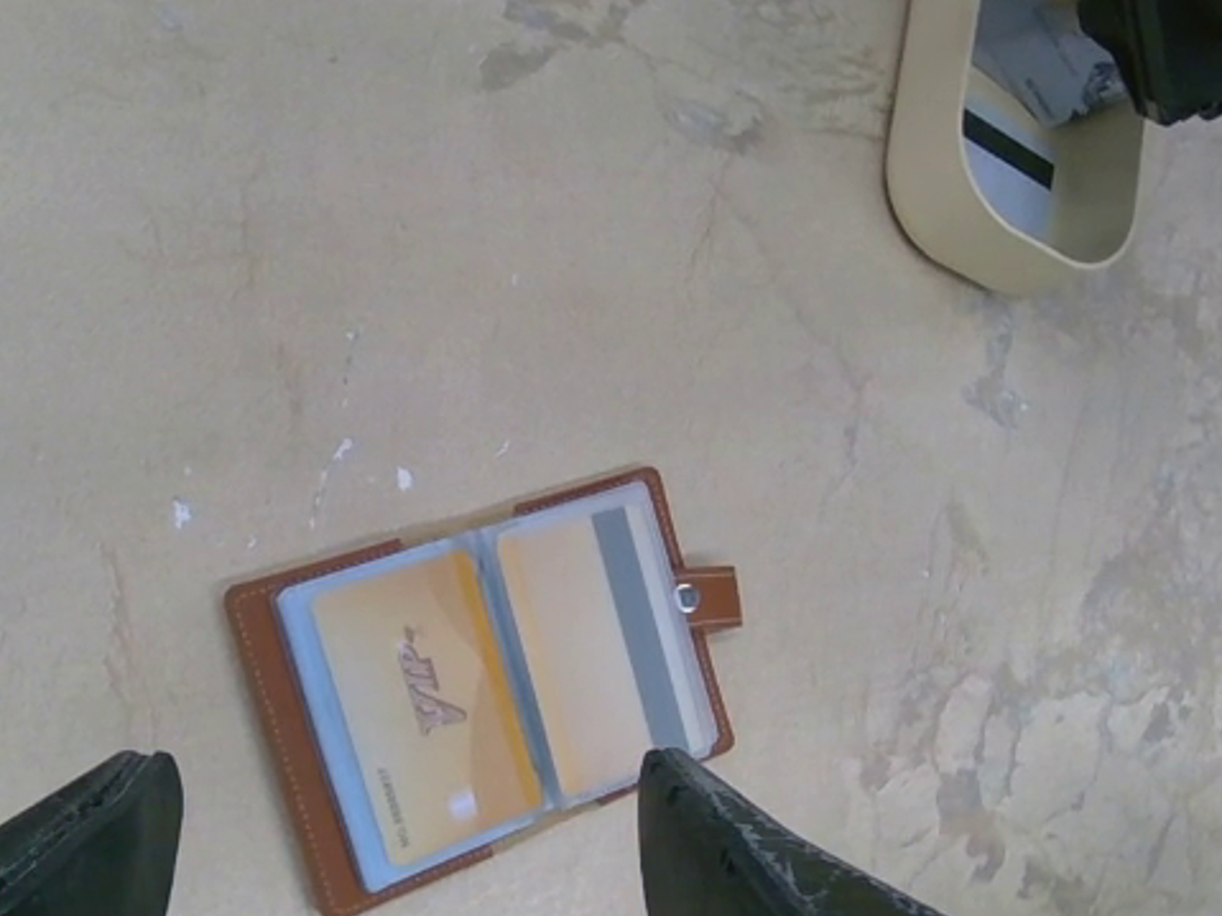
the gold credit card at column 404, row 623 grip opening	5.3 centimeters.
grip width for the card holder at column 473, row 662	9.6 centimeters.
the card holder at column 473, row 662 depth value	34.1 centimeters.
